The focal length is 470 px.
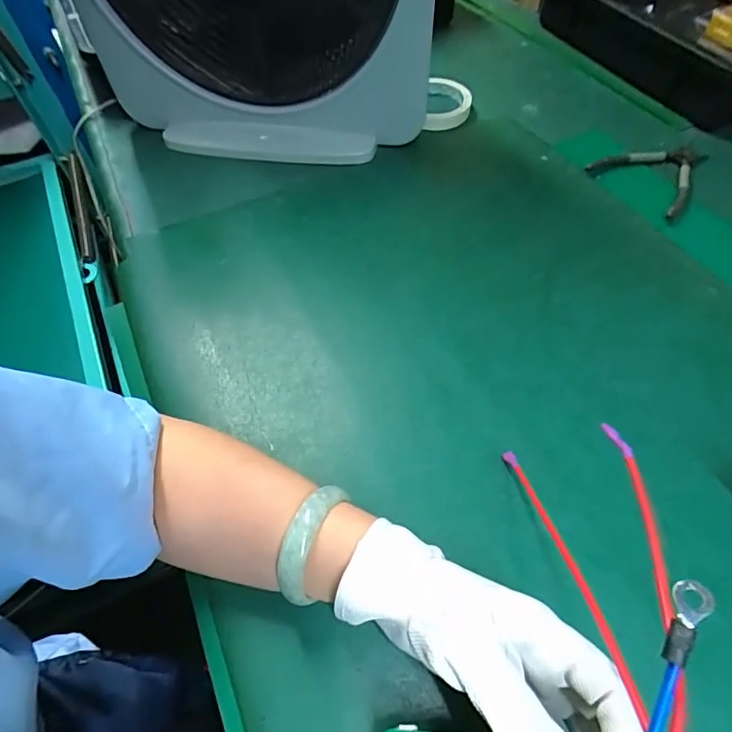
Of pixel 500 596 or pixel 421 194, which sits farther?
pixel 421 194

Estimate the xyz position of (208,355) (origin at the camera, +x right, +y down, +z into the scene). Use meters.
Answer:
(-0.137, -0.010, 0.410)

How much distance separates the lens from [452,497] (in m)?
0.348

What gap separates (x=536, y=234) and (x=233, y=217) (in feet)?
1.039

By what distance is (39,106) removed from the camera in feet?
2.181

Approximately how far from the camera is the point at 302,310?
438 millimetres

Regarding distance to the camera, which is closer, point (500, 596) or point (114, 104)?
point (500, 596)

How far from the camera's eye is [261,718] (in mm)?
268

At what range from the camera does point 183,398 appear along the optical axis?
38.1 centimetres

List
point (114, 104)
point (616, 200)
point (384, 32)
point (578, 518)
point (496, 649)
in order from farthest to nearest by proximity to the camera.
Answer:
point (114, 104), point (616, 200), point (384, 32), point (578, 518), point (496, 649)

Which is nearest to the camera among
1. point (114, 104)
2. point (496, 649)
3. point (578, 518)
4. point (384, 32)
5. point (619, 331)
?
point (496, 649)

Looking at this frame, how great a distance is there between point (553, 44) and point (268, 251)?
20.82 inches

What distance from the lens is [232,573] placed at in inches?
11.30

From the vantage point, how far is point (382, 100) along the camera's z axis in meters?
0.570

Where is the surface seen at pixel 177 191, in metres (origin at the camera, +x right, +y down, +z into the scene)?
(-0.214, -0.197, 0.534)

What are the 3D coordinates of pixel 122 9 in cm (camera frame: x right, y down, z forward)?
(-24.1, -35.3, 46.7)

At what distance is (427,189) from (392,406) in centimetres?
26.8

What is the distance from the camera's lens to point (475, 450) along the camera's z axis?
361 millimetres

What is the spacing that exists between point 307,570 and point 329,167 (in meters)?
0.449

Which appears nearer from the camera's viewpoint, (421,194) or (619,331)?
(619,331)

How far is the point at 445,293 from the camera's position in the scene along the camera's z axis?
1.452 feet

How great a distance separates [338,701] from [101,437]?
202mm

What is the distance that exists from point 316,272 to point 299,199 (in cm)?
10.7
